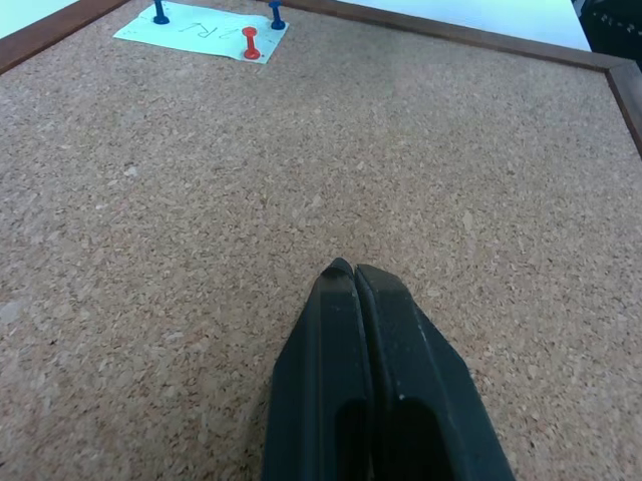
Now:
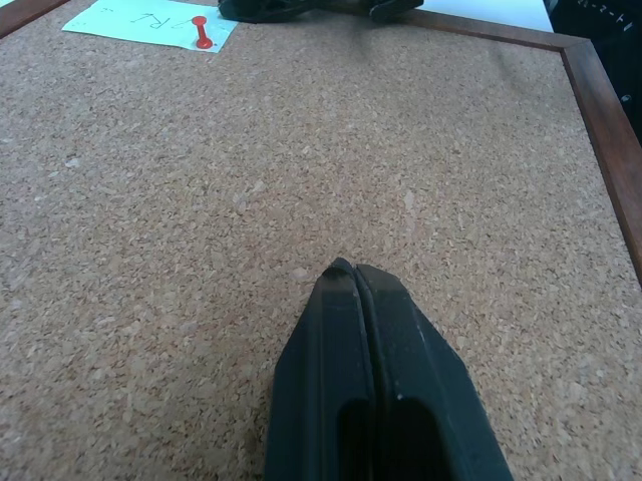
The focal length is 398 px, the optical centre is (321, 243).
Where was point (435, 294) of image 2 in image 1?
[502, 319]
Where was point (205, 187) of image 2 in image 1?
[263, 201]
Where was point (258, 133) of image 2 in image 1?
[312, 147]
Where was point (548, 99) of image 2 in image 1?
[597, 121]
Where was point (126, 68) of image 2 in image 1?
[177, 77]
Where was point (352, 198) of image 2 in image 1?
[411, 217]
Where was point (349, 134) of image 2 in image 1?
[402, 151]
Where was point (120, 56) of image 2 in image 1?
[170, 65]
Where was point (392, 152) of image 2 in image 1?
[447, 171]
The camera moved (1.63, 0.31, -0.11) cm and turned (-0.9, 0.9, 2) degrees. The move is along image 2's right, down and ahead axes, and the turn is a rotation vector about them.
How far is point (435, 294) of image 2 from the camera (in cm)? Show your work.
Same point in image 1: (502, 319)
Lens distortion: small
Without the rotation = (502, 319) rotated by (0.9, -0.9, -2) degrees = (496, 306)
Parallax in x = 496 - 435 = 61 px
Pixels from centre = 496 - 321 = 175 px
Depth = (focal length × move right - pixels from centre × move ahead) / parallax = (398 × 1.63 - 175 × (-0.11)) / 61 = (648.74 - (-19.25)) / 61 = 667.99 / 61 = 11.0 cm
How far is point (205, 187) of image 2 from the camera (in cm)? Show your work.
Same point in image 1: (263, 201)
Lens distortion: small
Without the rotation = (263, 201) rotated by (0.9, -0.9, -2) degrees = (255, 197)
Parallax in x = 255 - 205 = 50 px
Pixels from centre = 255 - 321 = -66 px
Depth = (focal length × move right - pixels from centre × move ahead) / parallax = (398 × 1.63 - (-66) × (-0.11)) / 50 = (648.74 - 7.26) / 50 = 641.48 / 50 = 12.8 cm
